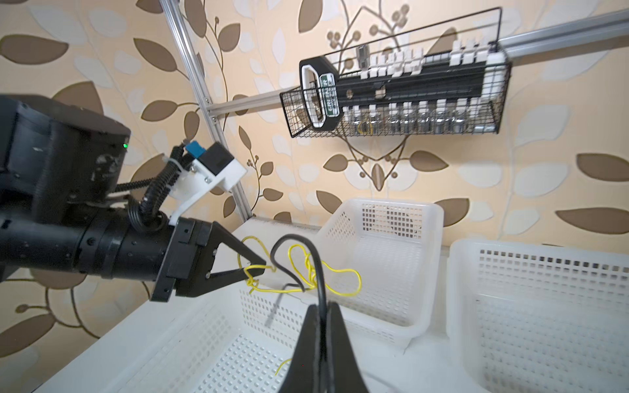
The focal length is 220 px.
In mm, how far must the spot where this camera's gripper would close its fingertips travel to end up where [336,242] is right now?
492

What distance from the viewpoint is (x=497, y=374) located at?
1.063ft

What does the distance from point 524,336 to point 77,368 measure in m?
0.876

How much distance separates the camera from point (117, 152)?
17.5 centimetres

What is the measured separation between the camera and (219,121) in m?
0.817

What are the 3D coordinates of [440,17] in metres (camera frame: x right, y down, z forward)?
(0.218, -0.301, 0.407)

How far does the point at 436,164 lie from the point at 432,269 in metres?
0.245

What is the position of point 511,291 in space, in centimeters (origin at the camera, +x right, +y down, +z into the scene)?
(34.9, 17.6, 40.7)

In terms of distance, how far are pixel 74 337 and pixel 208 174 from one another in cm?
69.3

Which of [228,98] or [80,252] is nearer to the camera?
[80,252]

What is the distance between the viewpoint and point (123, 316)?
0.630 m

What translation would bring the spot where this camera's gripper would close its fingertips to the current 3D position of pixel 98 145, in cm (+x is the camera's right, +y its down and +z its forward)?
(-16.5, -8.2, 6.9)

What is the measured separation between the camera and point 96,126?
0.161 meters

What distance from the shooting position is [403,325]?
41.1 centimetres

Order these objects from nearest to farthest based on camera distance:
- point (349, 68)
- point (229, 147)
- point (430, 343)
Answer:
point (430, 343) → point (349, 68) → point (229, 147)

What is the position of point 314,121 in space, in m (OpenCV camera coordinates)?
(-0.017, -0.137, 0.463)

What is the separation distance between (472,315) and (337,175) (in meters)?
0.434

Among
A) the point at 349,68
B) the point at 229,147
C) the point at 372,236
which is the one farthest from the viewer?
the point at 229,147

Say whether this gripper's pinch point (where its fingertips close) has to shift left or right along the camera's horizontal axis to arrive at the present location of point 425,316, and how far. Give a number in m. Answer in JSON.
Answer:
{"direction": "right", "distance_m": 0.149}

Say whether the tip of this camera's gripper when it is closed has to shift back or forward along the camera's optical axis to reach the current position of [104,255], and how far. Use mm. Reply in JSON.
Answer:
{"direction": "forward", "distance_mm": 81}

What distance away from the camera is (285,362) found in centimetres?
39.6

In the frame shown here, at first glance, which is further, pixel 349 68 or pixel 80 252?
pixel 349 68

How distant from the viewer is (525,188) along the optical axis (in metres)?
0.458

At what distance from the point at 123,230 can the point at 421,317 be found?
0.364 m

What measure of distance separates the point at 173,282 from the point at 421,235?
0.557 meters

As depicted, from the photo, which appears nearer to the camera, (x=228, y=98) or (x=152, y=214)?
(x=152, y=214)

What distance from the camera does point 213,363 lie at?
42.1 centimetres
